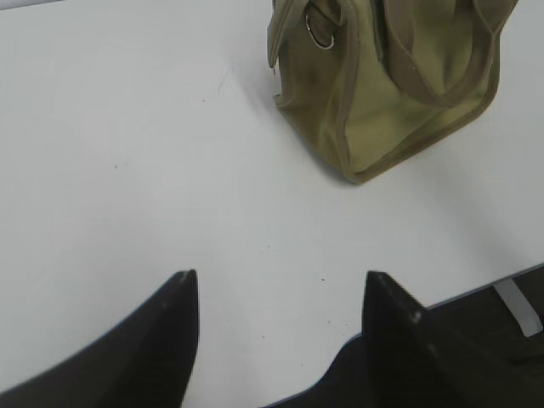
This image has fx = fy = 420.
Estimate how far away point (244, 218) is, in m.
0.40
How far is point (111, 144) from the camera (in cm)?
44.4
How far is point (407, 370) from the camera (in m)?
0.09
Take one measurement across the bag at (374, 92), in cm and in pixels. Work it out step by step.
Physical size ≈ 24.4 cm
Edge pixels: (274, 92), (496, 92)
Size in the image = 496 - 274 = 222 px
